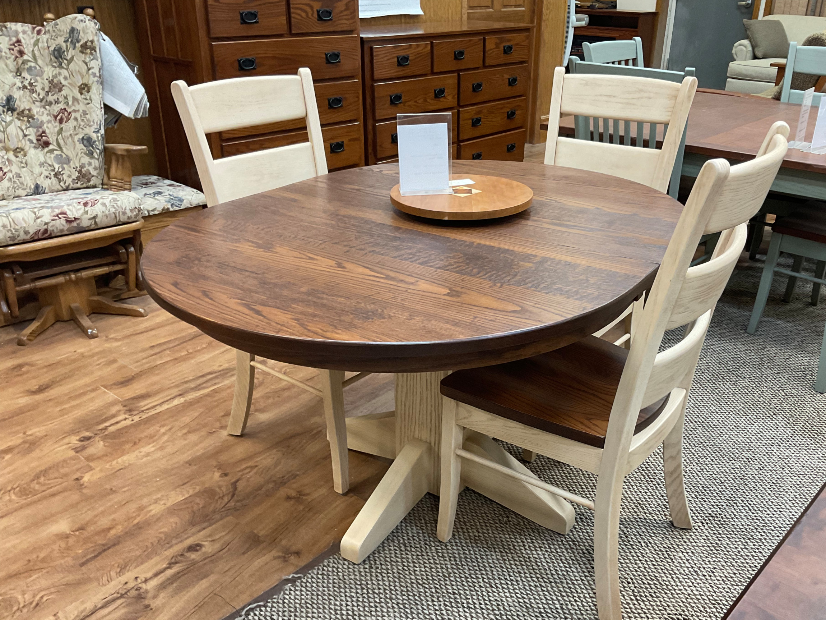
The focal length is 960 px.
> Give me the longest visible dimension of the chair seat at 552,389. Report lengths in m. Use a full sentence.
The object referred to as the chair seat at 552,389 is roughly 0.44 meters long.
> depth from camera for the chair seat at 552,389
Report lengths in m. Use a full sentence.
Along the camera's viewing axis, the chair seat at 552,389 is 1.89 meters out.
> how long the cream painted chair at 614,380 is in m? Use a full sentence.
At full length, the cream painted chair at 614,380 measures close to 1.01 meters.
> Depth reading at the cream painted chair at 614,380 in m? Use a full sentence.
In this image, the depth of the cream painted chair at 614,380 is roughly 1.92 meters.
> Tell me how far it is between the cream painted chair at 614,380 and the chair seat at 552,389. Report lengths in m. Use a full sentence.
The Euclidean distance from the cream painted chair at 614,380 to the chair seat at 552,389 measures 0.13 meters.
